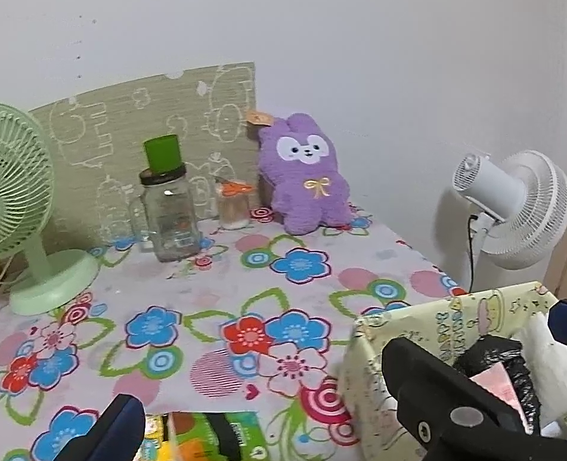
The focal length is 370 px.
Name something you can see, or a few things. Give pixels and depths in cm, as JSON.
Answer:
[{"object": "orange-and-yellow printed packet", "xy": [159, 449], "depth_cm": 23.7}, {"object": "green tissue pack", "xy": [234, 436], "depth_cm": 23.5}]

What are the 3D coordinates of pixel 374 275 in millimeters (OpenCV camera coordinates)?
(121, 58, 475)

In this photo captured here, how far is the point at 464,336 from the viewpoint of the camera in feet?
0.90

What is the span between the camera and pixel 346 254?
53.0 cm

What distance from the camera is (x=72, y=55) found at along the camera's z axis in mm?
491

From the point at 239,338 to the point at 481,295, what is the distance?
25.0 cm

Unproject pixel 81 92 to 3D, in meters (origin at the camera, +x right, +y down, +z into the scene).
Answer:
(-0.335, -0.247, 0.524)

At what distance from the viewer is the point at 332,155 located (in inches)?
24.60

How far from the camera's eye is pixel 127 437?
0.09 meters

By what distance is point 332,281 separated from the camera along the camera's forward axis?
18.43 inches

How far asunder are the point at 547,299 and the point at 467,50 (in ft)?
2.29

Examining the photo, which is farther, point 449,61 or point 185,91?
point 449,61

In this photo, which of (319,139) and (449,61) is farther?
(449,61)

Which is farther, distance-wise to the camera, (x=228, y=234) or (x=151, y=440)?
(x=228, y=234)

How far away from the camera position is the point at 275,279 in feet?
1.59

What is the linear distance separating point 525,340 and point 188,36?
24.91 inches

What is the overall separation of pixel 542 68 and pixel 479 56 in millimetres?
281

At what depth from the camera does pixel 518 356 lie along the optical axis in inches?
9.64
